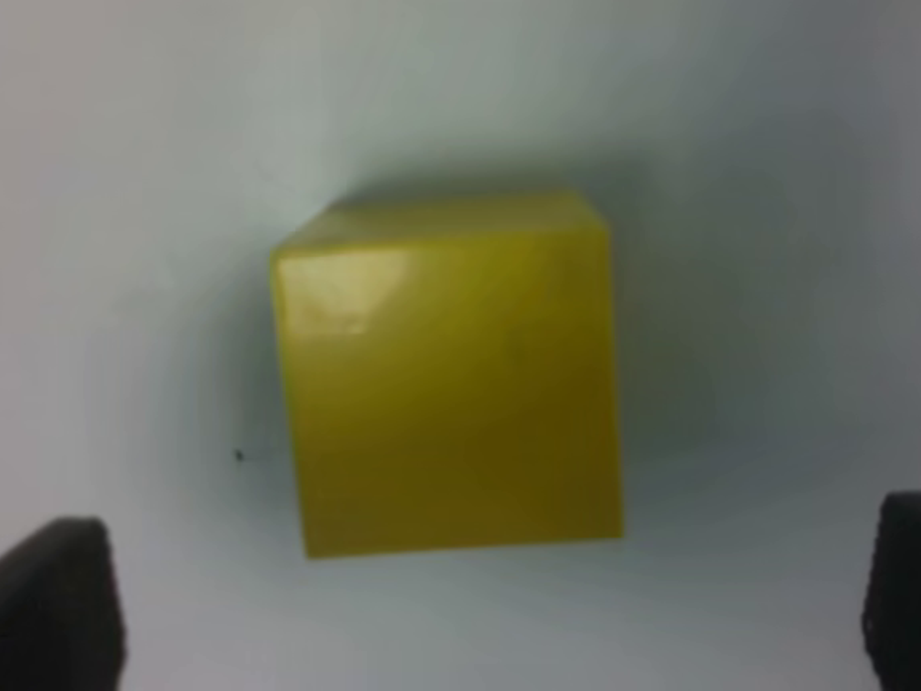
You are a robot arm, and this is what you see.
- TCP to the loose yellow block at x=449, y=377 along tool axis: 0.006 m.
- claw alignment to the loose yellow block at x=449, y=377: 0.003 m to the left; 0.021 m up.
